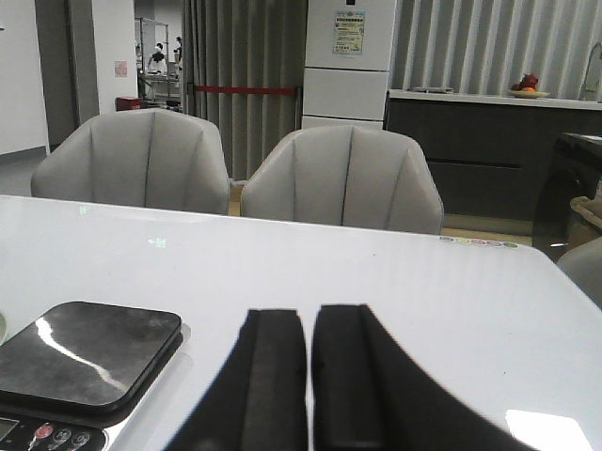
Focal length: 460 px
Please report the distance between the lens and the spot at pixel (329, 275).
67.3 centimetres

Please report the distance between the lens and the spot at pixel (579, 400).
43.6 centimetres

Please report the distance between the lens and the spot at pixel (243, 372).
9.6 centimetres

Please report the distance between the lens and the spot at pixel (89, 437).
33.2 centimetres

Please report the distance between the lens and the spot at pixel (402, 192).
109.7 centimetres

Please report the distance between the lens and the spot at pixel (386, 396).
8.8 centimetres

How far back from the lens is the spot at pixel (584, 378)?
47.0 centimetres

